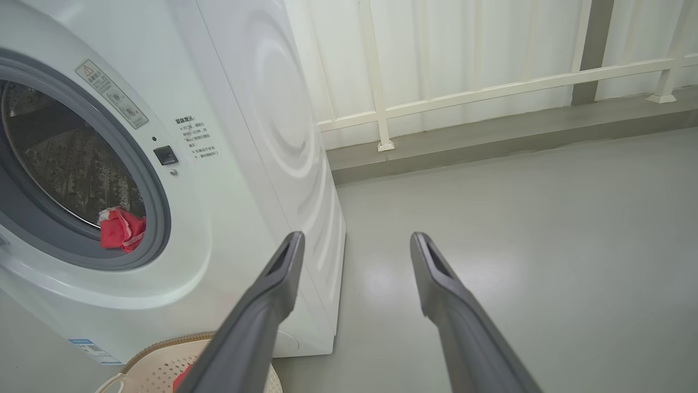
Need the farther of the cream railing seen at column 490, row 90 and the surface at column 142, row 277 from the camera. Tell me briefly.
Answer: The cream railing seen at column 490, row 90 is the farther one.
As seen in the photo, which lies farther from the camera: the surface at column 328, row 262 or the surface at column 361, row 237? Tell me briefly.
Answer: That's the surface at column 361, row 237.
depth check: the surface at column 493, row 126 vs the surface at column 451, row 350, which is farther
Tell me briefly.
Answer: Looks like the surface at column 493, row 126.
